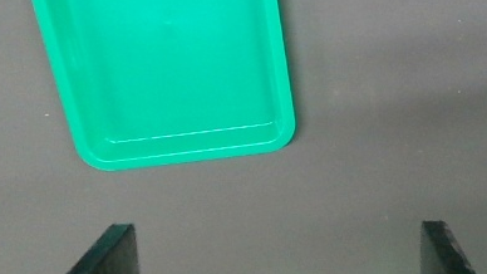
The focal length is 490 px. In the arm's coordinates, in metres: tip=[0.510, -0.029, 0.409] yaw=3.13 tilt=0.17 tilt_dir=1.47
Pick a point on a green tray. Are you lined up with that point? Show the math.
Green tray: pixel (151, 9)
Spot straight below the gripper: (307, 33)
Error right in the image ≈ -0.177 m
Error up in the image ≈ 0.032 m
Image right, in the arm's axes = (cos(yaw), sin(yaw)) = (cos(3.13), sin(3.13)) = (-1.000, 0.012)
Image up, in the arm's axes = (-sin(yaw), cos(yaw)) = (-0.012, -1.000)
Move = error right × image right + error up × image up = -0.177 × (-1.000, 0.012) + 0.032 × (-0.012, -1.000) = (0.177, -0.034) m
Target = tip + move = (0.510, -0.029) + (0.177, -0.034) = (0.687, -0.063) m
Length of the move = √(0.177² + (-0.034)²) = 0.180 m
Lined up (within 0.02 m)? 0.180 ≥ 0.02, so no
